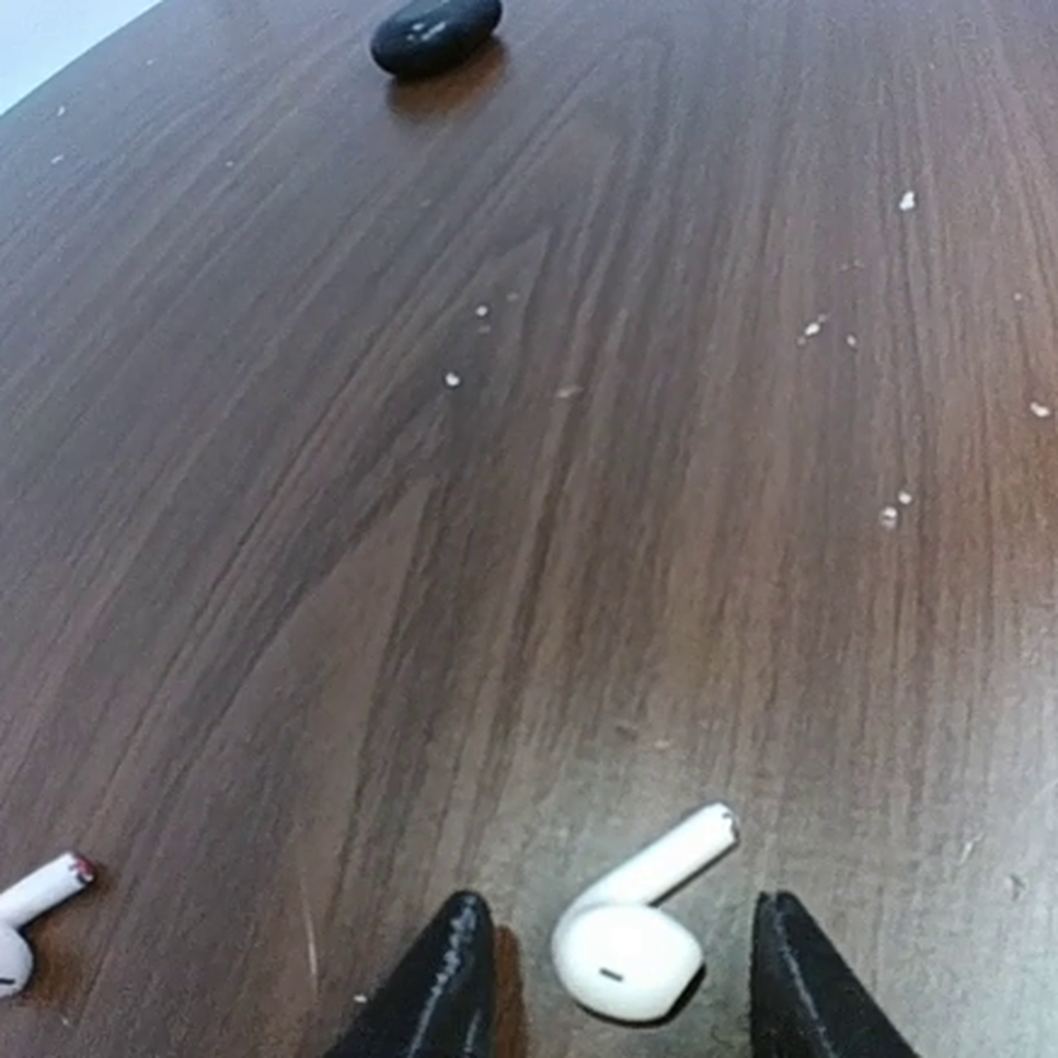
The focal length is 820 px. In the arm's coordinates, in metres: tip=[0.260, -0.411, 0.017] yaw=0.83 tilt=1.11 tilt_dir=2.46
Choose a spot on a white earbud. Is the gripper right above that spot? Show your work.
White earbud: at (628, 957)
Going straight down, the gripper lands at: (623, 931)
Error right in the picture ≈ 0.001 m
Error up in the picture ≈ -0.004 m
Picture right, in the arm's axes = (cos(yaw), sin(yaw)) = (cos(0.83), sin(0.83)) = (0.675, 0.738)
Picture up, in the arm's axes = (-sin(yaw), cos(yaw)) = (-0.738, 0.675)
Move = error right · picture right + error up · picture up = 0.001 · (0.675, 0.738) + (-0.004) · (-0.738, 0.675) = (0.004, -0.002) m
New position = tip + move = (0.260, -0.411) + (0.004, -0.002) = (0.264, -0.413) m
Distance to move = √(0.004² + (-0.002)²) = 0.004 m
Lined up (within 0.02 m)? 0.004 < 0.02, so yes
